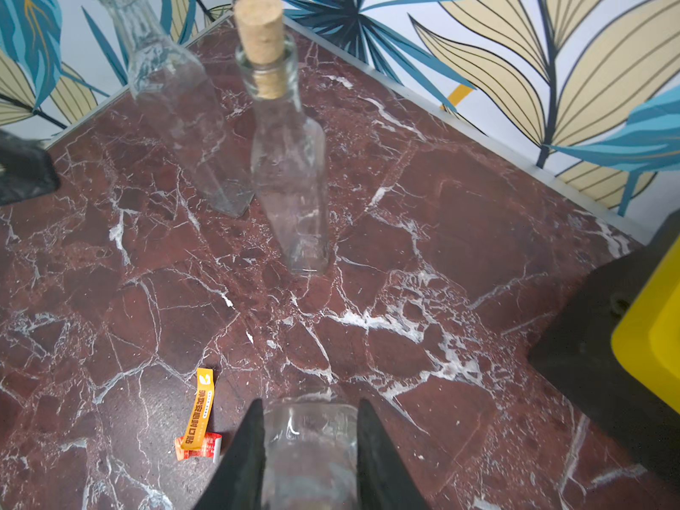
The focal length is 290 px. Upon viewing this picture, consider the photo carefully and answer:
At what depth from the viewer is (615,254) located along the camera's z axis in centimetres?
39.0

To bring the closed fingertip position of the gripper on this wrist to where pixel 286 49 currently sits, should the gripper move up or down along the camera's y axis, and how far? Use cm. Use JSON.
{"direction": "up", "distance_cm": 14.2}

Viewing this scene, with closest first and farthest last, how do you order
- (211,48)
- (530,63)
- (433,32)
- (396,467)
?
(396,467), (530,63), (433,32), (211,48)

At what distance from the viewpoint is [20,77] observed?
0.41m

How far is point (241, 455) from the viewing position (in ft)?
0.23

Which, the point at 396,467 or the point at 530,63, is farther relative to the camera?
the point at 530,63

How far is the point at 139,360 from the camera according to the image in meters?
0.33

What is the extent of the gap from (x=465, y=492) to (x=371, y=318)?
0.579 feet

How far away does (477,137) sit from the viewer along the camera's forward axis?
1.510ft

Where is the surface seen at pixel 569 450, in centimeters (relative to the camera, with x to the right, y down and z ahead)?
(22.5, 18.1, 31.5)

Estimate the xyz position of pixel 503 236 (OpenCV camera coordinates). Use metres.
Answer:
(0.207, -0.022, 0.394)

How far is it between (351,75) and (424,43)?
0.12 metres

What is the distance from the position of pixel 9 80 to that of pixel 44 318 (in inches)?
15.00

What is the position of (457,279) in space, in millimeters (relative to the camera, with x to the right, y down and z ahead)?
(142, 27, 373)

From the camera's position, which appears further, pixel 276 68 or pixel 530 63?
pixel 530 63

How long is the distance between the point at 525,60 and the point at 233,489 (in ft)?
1.59

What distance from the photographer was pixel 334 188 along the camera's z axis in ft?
1.36

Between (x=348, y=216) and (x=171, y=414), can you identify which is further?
(x=348, y=216)

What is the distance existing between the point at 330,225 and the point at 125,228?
298mm

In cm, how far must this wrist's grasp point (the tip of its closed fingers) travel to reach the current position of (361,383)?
24.9

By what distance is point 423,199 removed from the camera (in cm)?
41.1

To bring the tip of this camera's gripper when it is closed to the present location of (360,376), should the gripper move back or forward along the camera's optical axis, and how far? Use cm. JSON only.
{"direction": "forward", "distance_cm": 23.5}

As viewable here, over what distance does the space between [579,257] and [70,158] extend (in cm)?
75.2

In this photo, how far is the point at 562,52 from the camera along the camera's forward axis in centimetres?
35.1

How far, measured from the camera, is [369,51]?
0.51m

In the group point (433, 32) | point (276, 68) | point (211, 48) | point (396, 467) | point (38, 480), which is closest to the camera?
point (396, 467)

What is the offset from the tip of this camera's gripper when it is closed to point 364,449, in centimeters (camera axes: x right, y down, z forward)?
(1.7, 0.0, -1.5)
